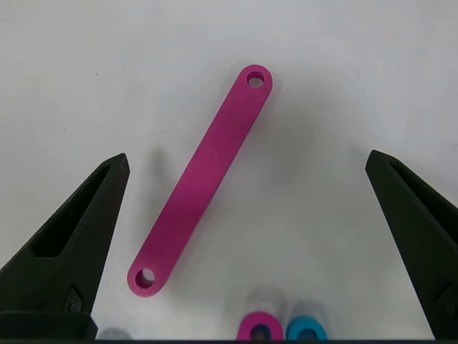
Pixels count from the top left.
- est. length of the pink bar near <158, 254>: 12.7 cm.
